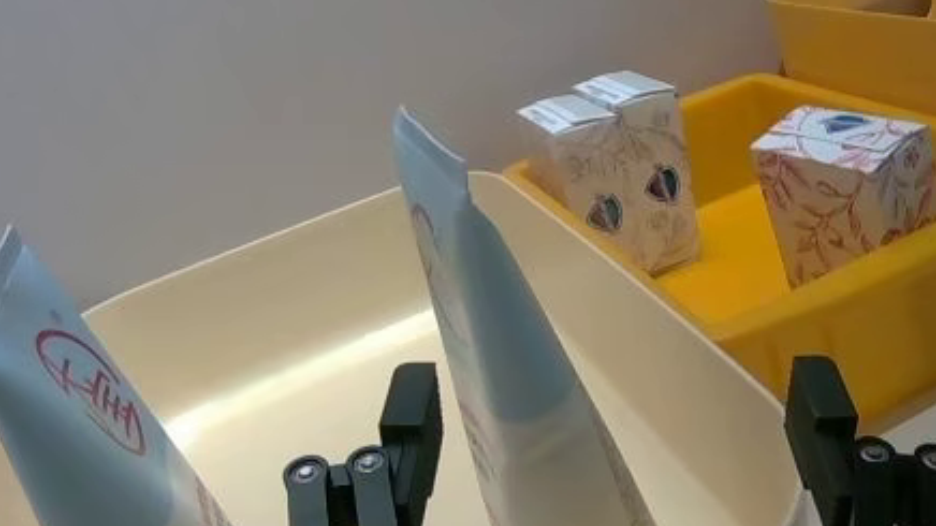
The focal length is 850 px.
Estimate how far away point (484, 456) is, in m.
0.210
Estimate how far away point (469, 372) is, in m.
0.197
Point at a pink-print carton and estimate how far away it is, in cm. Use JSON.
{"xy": [849, 179], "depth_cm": 30.4}
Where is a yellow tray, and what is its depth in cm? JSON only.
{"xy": [924, 308], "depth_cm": 31.2}
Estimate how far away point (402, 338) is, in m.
0.481
